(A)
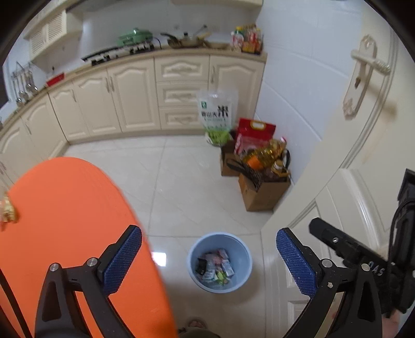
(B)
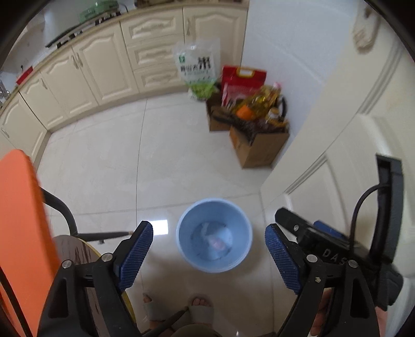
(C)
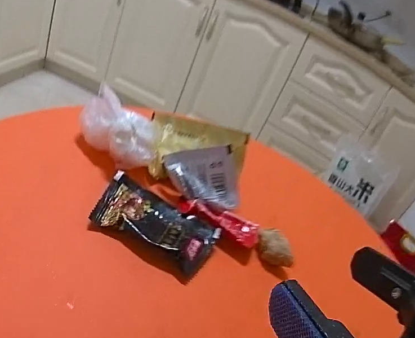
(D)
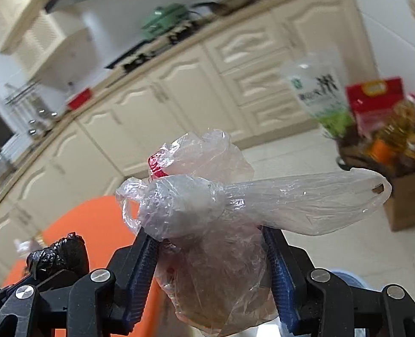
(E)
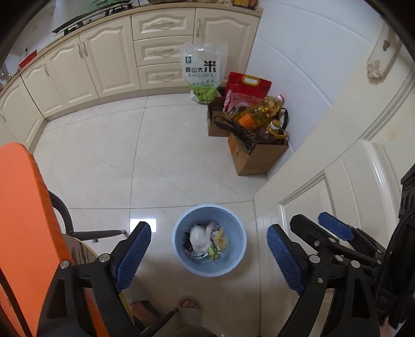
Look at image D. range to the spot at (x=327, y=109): 124.2 centimetres
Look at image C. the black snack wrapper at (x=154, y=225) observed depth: 30.3 centimetres
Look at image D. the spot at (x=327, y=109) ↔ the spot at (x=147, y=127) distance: 116.2 centimetres
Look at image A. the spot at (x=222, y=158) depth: 116.7 centimetres
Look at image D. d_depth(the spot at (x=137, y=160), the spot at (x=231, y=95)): 55.7 centimetres
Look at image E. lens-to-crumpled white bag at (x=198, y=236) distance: 66.0 centimetres
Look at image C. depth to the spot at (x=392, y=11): 170.8 centimetres
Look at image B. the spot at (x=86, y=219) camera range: 75.3 centimetres
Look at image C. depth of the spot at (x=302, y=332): 10.1 centimetres
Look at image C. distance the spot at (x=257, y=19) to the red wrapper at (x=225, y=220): 135.0 centimetres
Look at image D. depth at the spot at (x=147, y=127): 177.1 centimetres
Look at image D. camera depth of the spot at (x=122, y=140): 190.8 centimetres
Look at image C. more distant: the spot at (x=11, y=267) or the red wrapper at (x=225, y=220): The red wrapper at (x=225, y=220)
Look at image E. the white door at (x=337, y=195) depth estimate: 30.2 centimetres
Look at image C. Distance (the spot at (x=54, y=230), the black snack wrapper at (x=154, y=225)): 8.5 centimetres
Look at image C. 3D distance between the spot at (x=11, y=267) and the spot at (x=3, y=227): 3.9 centimetres
